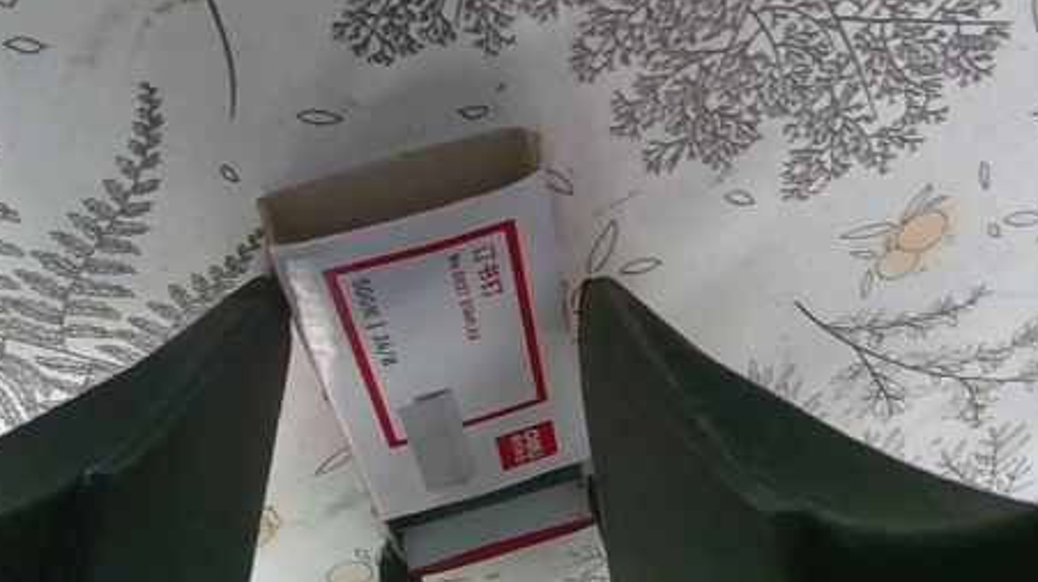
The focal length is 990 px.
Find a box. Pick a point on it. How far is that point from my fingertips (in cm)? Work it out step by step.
Where the fingertips would meet: at (434, 296), depth ~ 14.9 cm
Box: at (413, 247), depth ~ 14.0 cm
Ahead = object depth - fingertip depth = 14.0 - 14.9 = -0.9 cm
Right of the fingertips ~ -0.3 cm
Down from the fingertips ~ -0.8 cm
Distance = sqrt(ahead**2 + right**2 + down**2) = sqrt((-0.9)**2 + (-0.3)**2 + (-0.8)**2) = 1.2 cm
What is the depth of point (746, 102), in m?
0.15
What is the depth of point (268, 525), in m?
0.18
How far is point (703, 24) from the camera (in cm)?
13.8
